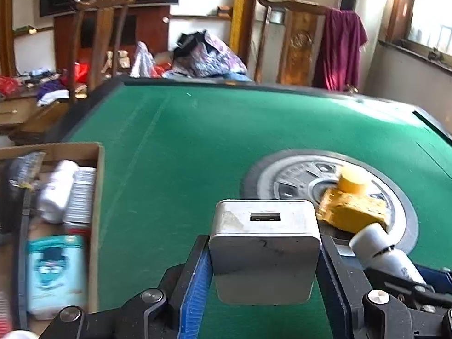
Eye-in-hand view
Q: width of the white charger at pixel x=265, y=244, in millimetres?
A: That'd be about 43 mm.
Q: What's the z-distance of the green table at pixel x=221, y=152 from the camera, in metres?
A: Somewhere near 0.402 m.
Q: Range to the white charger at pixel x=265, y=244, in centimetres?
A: About 10.6 cm from the camera.
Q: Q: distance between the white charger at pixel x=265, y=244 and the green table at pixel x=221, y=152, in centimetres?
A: Estimated: 30.8 cm.
